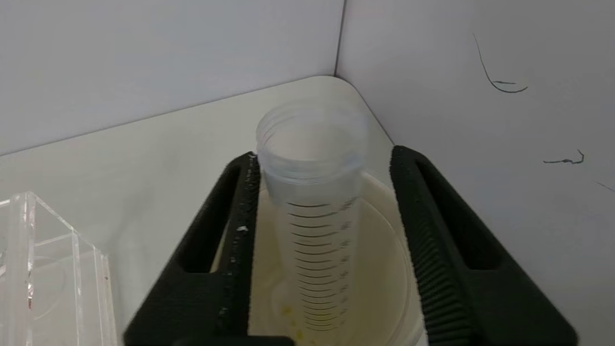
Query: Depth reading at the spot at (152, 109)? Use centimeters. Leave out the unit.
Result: 26.3
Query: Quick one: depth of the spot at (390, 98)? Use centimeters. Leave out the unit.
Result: 23.9
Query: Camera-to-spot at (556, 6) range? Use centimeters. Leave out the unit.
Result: 12.4
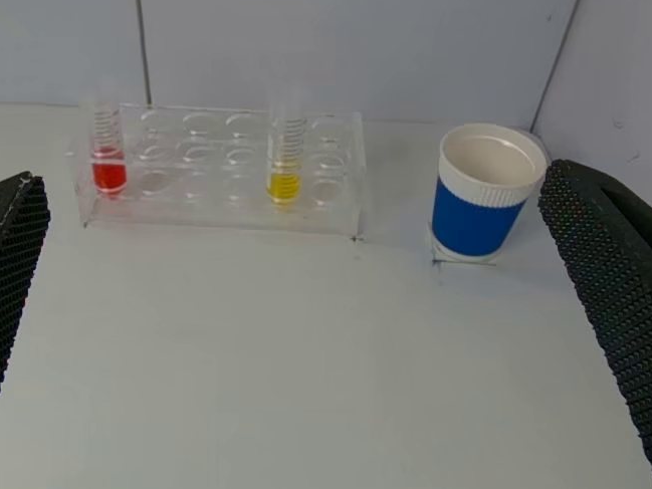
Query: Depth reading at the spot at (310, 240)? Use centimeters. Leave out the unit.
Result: 54.1
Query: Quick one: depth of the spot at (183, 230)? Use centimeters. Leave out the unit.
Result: 53.7
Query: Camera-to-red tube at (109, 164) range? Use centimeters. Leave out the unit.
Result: 51.0
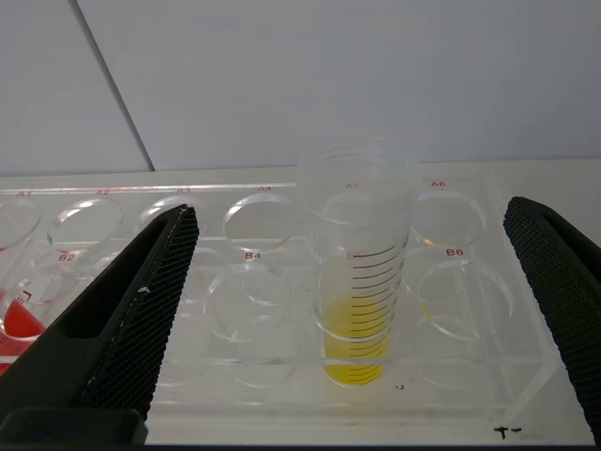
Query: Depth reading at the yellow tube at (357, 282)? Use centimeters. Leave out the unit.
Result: 11.2
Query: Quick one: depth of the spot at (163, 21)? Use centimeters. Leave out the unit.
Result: 22.5
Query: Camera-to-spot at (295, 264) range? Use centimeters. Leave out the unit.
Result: 22.8
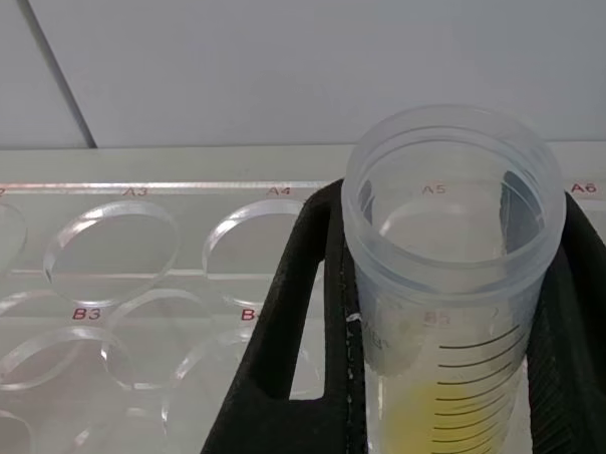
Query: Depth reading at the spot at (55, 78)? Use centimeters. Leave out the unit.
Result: 27.3
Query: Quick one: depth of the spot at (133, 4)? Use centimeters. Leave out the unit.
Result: 24.2
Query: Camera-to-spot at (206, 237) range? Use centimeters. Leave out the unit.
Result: 24.7
